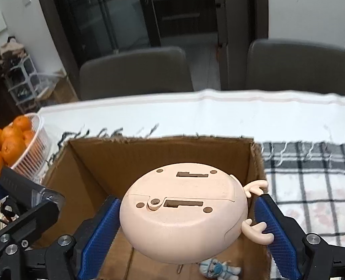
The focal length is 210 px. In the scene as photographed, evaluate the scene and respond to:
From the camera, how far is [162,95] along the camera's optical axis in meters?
0.56

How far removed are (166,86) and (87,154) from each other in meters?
0.36

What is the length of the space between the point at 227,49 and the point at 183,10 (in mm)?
1842

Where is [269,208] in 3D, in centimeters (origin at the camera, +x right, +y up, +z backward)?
(4.9, -3.6, -9.4)

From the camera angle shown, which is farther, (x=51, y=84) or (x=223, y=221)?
(x=51, y=84)

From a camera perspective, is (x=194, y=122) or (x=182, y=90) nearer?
(x=194, y=122)

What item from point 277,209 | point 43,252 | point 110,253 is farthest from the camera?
point 110,253

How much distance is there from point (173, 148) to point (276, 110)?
33.0 cm

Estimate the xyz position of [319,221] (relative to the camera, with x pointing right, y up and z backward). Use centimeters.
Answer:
(22.3, -12.5, -23.9)

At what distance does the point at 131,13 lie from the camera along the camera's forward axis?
122.9 centimetres

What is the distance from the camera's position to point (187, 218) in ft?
0.29

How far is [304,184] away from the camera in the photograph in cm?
29.0

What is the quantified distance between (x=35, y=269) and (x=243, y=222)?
10.2 cm

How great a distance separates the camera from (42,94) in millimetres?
1426

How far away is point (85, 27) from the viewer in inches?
52.90

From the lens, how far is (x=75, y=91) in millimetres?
1678

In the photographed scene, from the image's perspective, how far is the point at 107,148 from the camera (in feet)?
0.78
